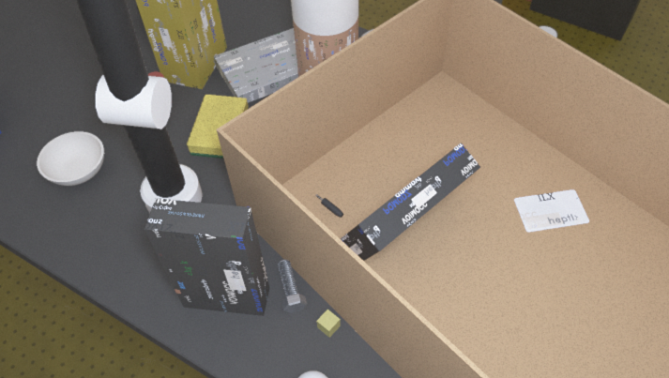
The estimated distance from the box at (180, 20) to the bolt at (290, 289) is 40 cm.
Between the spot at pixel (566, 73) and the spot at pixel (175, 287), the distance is 55 cm.
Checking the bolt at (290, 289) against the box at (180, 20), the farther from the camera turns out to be the box.
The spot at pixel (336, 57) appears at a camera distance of 78 cm.
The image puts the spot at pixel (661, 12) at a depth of 223 cm.
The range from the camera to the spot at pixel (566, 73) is 80 cm.
